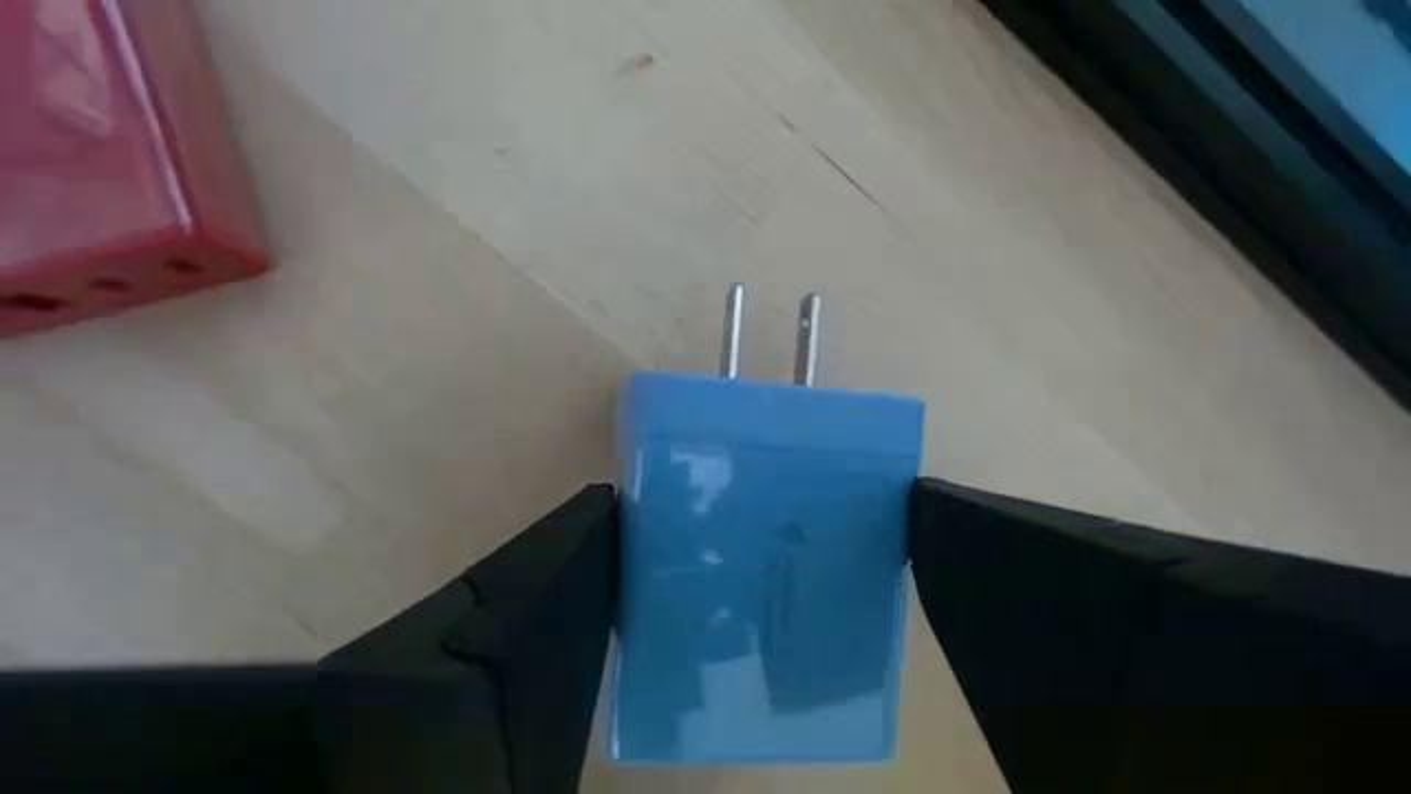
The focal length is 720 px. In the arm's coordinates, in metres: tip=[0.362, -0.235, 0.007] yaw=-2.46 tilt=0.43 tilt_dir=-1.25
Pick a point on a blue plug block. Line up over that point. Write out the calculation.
Blue plug block: at (761, 554)
Going straight down, the gripper lands at: (770, 516)
Gap right in the image ≈ -0.004 m
Gap up in the image ≈ -0.005 m
Image right, in the arm's axes = (cos(yaw), sin(yaw)) = (cos(-2.46), sin(-2.46)) = (-0.777, -0.630)
Image up, in the arm's axes = (-sin(yaw), cos(yaw)) = (0.630, -0.777)
Move = gap right * image right + gap up * image up = -0.004 * (-0.777, -0.630) + (-0.005) * (0.630, -0.777) = (0.000, 0.006) m
New position = tip + move = (0.362, -0.235) + (0.000, 0.006) = (0.362, -0.229) m
Length of the move = sqrt(0.000^2 + 0.006^2) = 0.006 m
Already lined up (within 0.02 m)? 0.006 < 0.02, so yes
